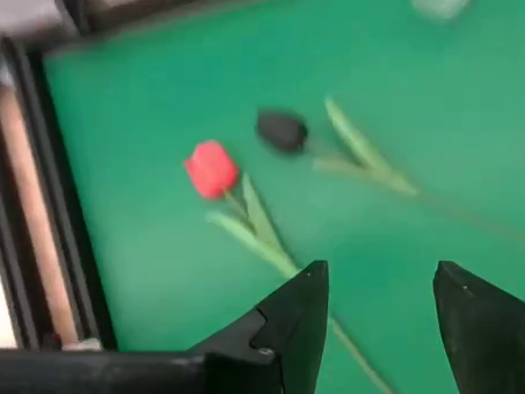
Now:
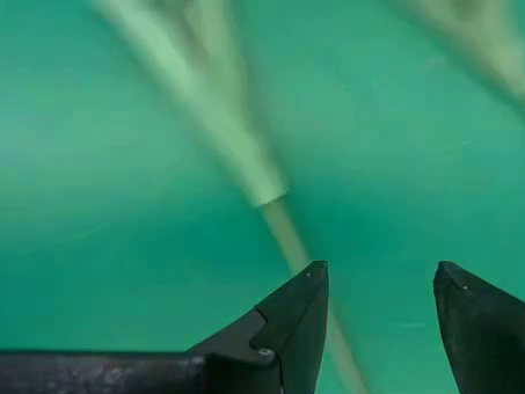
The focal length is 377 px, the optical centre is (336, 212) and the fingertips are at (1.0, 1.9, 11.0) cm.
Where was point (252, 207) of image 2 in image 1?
[279, 275]
